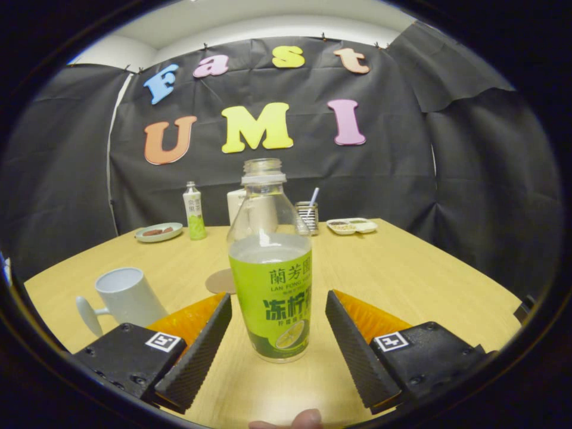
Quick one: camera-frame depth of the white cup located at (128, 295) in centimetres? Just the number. 12.6
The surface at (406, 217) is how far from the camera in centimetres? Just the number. 79.3
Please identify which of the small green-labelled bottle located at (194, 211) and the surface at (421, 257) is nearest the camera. surface at (421, 257)
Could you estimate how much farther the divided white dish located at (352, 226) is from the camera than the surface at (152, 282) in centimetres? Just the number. 32.2
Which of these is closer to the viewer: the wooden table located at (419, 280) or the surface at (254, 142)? wooden table located at (419, 280)
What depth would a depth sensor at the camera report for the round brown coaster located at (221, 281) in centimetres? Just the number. 32.1
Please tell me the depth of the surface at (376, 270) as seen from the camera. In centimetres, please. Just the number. 33.9
